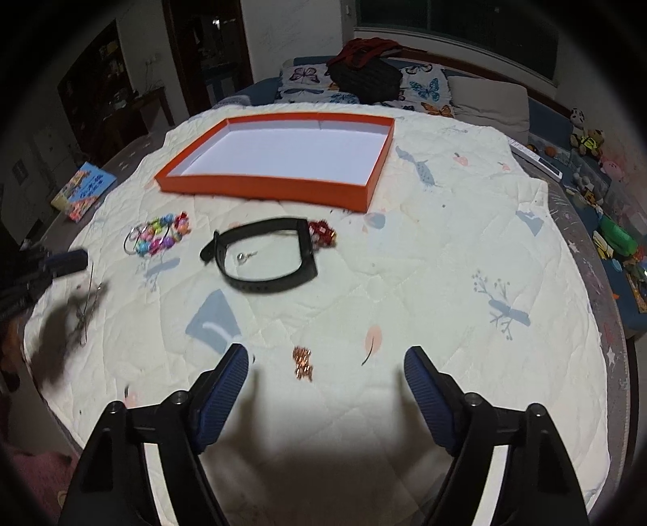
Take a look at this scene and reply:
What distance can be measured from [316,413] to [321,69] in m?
1.896

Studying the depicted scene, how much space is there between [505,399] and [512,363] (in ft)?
0.086

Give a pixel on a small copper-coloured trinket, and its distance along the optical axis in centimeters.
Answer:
(303, 364), 14.4 centimeters

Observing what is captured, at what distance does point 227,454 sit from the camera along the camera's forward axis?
11.2cm

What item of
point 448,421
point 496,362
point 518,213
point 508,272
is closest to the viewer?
point 448,421

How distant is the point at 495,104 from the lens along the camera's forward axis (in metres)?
1.039

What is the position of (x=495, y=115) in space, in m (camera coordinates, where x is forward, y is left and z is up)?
(1.085, -1.138, 1.087)

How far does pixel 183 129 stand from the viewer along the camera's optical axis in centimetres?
41.5

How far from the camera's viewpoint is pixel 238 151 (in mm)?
320

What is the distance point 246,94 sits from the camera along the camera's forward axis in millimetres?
1157

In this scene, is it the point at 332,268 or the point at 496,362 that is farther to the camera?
the point at 332,268

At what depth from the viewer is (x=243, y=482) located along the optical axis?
101 millimetres

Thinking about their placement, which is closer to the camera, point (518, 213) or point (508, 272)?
point (508, 272)

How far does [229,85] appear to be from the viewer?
247.2 centimetres

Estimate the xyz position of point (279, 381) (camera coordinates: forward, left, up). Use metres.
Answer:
(0.138, 0.027, -0.061)

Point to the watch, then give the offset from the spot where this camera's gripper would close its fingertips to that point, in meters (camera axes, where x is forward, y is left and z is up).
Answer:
(263,283), offset (0.039, 0.043, 0.033)

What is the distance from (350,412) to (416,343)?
59 mm

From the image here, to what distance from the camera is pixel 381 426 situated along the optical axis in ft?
0.392

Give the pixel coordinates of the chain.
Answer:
[87, 308]

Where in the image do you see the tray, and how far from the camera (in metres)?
(263, 190), 0.232 metres

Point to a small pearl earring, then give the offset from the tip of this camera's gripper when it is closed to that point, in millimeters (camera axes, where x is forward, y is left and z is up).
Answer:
(242, 257), offset (69, 70, 54)

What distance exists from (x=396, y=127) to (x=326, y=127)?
11.9cm
